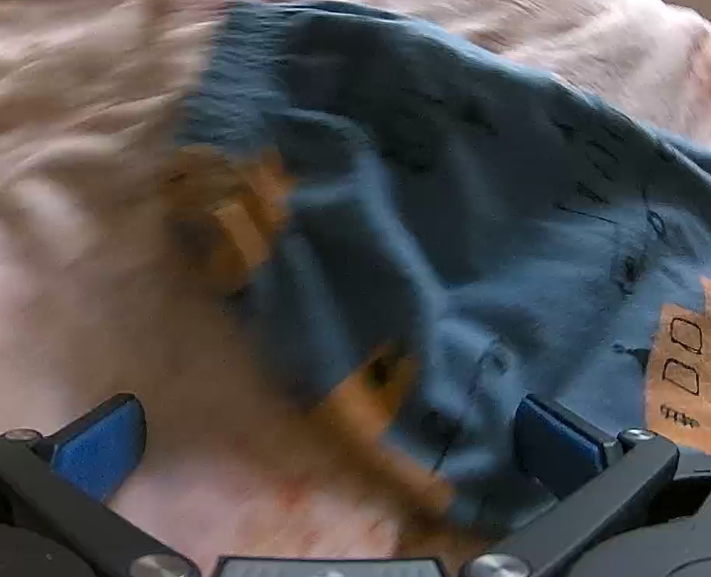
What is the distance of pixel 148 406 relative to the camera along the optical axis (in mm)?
149

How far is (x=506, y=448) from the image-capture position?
0.485 ft

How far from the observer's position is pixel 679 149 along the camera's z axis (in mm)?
235

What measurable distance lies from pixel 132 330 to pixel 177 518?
0.06m

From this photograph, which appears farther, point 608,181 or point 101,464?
point 608,181

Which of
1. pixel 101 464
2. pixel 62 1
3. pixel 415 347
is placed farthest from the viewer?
pixel 62 1

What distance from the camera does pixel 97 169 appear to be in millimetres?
188

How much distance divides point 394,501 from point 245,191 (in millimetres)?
97

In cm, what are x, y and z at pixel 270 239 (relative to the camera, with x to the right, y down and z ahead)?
(-2.4, -1.4, 16.8)

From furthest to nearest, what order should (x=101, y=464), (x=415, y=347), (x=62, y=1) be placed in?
(x=62, y=1) → (x=415, y=347) → (x=101, y=464)

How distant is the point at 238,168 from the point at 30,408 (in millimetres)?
93

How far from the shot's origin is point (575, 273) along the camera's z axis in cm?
18.6

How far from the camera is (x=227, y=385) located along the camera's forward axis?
157 mm

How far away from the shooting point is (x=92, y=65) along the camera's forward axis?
0.676ft

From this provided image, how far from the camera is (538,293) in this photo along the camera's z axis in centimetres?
17.9

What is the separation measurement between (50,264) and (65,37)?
0.366 ft

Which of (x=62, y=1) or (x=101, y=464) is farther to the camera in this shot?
(x=62, y=1)

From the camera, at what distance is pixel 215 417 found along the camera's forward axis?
0.15 meters

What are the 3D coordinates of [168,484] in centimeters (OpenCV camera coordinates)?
(-4.7, 5.0, 13.7)

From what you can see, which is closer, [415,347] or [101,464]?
[101,464]

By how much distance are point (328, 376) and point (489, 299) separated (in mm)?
56

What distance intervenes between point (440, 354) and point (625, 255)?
0.09 meters

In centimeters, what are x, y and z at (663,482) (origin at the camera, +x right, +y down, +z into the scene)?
(5.1, 3.3, 8.4)
